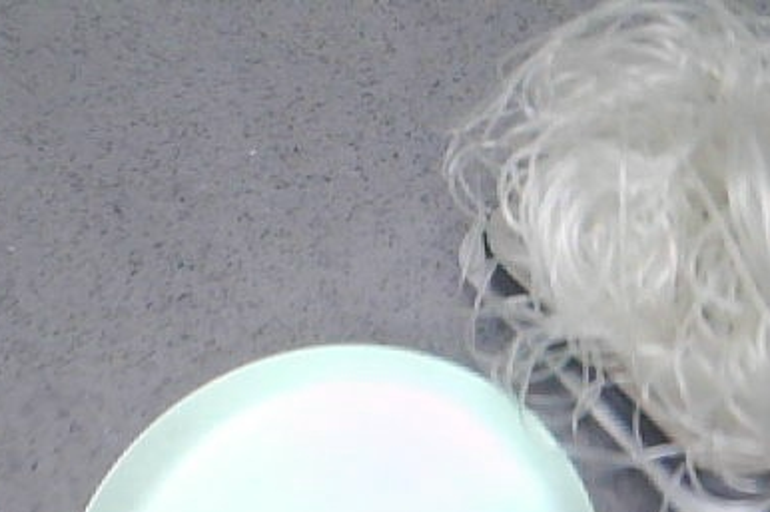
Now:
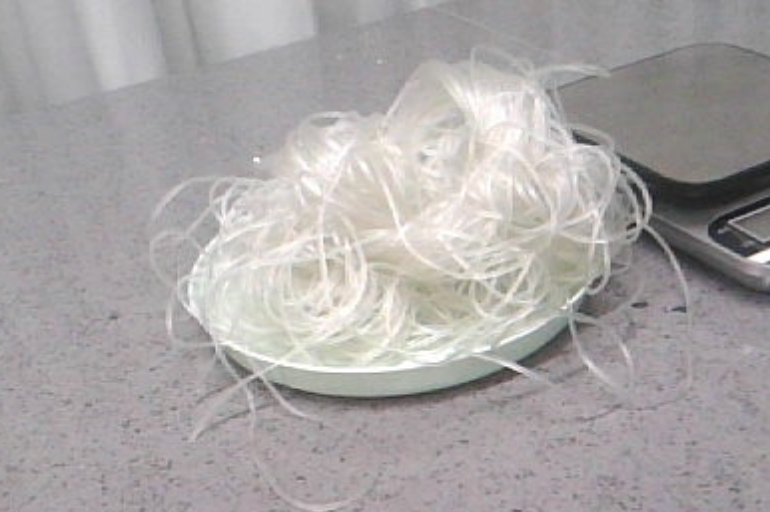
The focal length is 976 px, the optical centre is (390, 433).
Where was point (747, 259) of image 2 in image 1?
out of view
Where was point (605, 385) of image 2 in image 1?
out of view
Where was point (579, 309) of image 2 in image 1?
out of view
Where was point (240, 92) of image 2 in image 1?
[81, 47]
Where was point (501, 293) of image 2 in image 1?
out of view
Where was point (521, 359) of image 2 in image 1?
out of view
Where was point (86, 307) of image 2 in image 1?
out of view
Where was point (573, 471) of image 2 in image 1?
out of view
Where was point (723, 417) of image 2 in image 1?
out of view
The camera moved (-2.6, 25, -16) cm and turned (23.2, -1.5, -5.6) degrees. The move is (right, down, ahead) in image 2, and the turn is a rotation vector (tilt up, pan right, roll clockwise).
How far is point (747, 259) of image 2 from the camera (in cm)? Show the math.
Same point in image 1: out of view, so can't triangulate
Depth by eye ≈ 40.0 cm
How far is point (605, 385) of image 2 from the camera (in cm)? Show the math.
Same point in image 1: out of view, so can't triangulate
Depth by eye ≈ 37.7 cm
